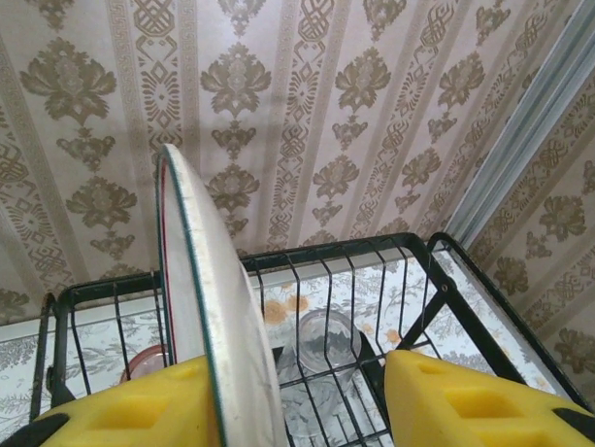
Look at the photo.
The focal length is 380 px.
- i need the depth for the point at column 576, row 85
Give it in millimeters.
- 483mm.
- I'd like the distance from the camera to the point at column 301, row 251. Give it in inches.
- 11.3in.
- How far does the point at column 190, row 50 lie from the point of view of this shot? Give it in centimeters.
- 33.2cm.
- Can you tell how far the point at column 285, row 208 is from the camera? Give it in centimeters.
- 51.6cm.
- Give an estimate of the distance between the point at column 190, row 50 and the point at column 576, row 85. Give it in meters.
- 0.482m.
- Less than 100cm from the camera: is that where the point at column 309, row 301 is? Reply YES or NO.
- YES.
